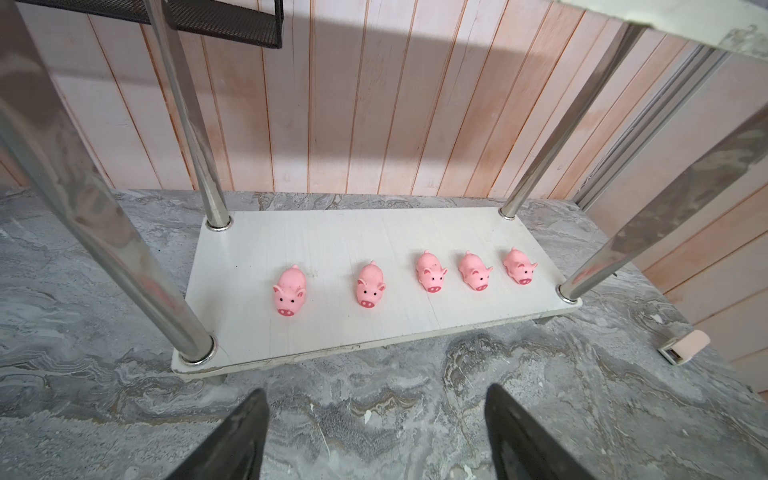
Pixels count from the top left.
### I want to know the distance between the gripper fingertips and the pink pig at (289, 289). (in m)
0.201m.

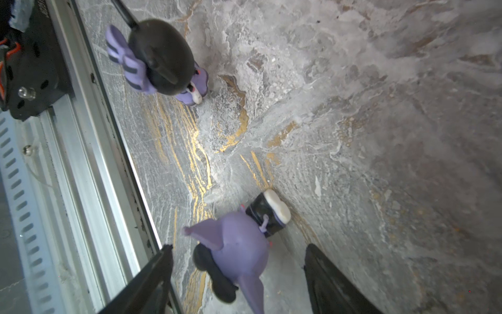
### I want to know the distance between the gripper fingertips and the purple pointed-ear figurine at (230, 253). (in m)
0.012m.

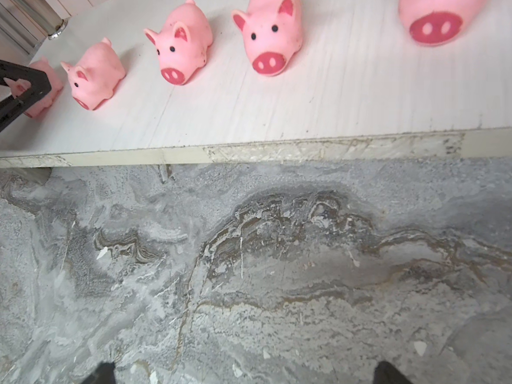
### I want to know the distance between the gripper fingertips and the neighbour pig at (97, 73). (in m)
0.223m.

